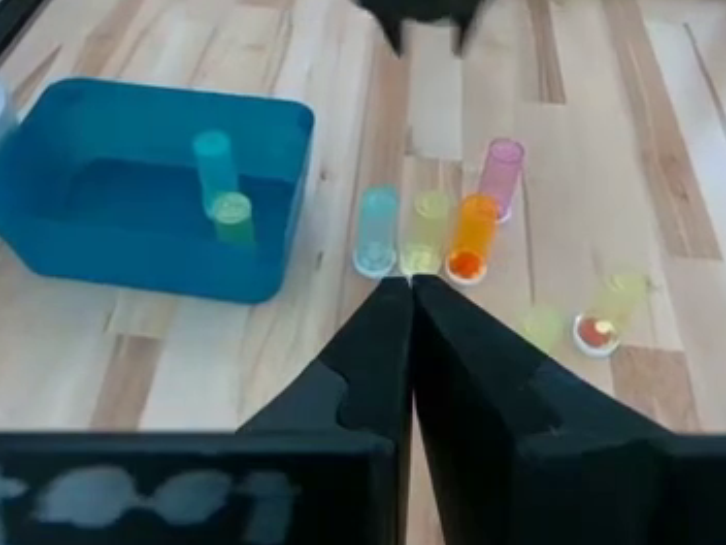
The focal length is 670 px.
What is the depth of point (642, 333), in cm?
40.8
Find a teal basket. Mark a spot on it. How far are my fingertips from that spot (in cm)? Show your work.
Where the fingertips would meet: at (417, 307), depth ~ 11.0 cm
Teal basket: at (87, 193), depth ~ 46.7 cm
Forward = object depth - fingertip depth = 46.7 - 11.0 = 35.7 cm
Right of the fingertips ~ -19.7 cm
Down from the fingertips ~ -1.7 cm
Straight-line distance = sqrt(forward**2 + right**2 + down**2) = sqrt(35.7**2 + (-19.7)**2 + (-1.7)**2) = 40.8 cm
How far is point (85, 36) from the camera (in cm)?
59.9
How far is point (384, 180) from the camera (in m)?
0.488
